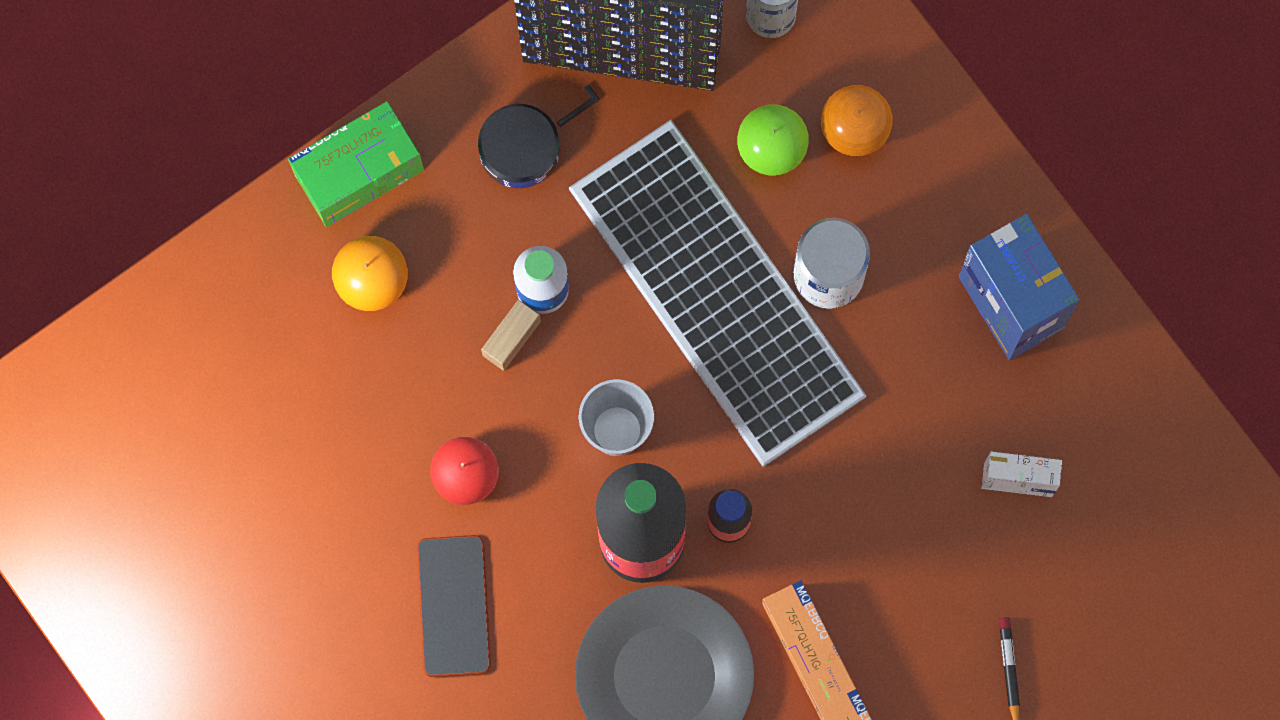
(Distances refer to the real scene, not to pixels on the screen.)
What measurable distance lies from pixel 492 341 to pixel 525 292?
0.231 feet

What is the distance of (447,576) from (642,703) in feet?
0.785

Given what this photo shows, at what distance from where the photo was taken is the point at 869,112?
3884 millimetres

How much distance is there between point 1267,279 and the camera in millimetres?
4783

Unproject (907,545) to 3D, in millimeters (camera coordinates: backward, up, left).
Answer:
(-3868, -191, -276)

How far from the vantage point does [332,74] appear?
484.1cm

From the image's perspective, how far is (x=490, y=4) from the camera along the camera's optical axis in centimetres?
485.7

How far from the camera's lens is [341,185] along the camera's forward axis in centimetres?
386.5

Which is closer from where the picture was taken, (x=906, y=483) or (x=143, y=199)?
(x=906, y=483)

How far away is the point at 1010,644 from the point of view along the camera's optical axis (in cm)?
383.7

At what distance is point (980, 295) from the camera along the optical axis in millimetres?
3859

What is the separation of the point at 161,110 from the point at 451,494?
1.183 metres

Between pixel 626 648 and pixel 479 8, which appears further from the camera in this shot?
pixel 479 8

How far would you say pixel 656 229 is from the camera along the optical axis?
391.4cm

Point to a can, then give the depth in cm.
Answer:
(831, 262), 381.1 cm

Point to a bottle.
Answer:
(541, 279)

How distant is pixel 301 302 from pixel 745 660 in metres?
0.597

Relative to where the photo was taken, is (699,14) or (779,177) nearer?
(699,14)

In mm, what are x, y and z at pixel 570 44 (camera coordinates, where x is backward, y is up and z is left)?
(-3865, 325, 72)
